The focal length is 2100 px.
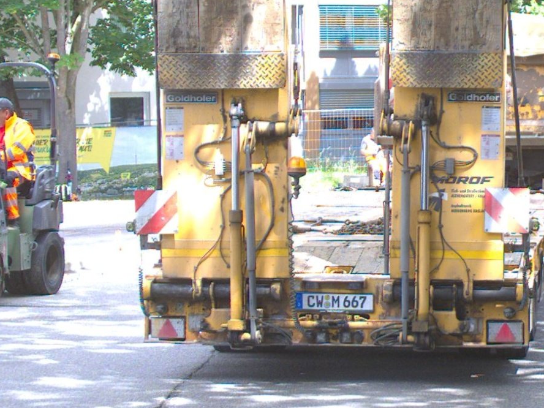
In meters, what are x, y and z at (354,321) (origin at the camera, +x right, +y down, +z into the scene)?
(0.52, 0.74, 13.33)

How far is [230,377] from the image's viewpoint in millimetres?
14179

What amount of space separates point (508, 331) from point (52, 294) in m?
8.96

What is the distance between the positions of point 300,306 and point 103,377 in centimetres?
171

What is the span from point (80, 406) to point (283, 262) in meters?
1.59

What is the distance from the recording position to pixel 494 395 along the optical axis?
43.7ft

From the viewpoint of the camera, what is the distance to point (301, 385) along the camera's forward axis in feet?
45.9

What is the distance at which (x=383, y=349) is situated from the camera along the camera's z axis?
44.0 feet

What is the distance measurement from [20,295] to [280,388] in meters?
7.24

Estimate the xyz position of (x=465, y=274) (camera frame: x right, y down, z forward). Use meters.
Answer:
(1.21, 0.44, 13.08)

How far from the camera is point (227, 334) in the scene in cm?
1334

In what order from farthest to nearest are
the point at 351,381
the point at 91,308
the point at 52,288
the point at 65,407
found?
the point at 52,288
the point at 91,308
the point at 351,381
the point at 65,407

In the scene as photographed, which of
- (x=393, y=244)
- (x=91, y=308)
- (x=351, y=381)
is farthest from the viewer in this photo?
(x=91, y=308)

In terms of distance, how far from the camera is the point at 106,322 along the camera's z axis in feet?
60.2

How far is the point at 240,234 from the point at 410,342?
1281 millimetres

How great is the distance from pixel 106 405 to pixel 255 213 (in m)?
1.51

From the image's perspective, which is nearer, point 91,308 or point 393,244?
point 393,244

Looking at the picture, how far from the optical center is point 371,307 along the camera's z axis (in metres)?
13.4

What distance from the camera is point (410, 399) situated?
13.2m

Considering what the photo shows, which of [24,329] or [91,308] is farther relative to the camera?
[91,308]

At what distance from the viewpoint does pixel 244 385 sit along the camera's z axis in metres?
13.9

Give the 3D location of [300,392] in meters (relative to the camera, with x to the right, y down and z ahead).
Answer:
(0.18, 1.21, 13.58)

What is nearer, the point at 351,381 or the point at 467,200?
the point at 467,200
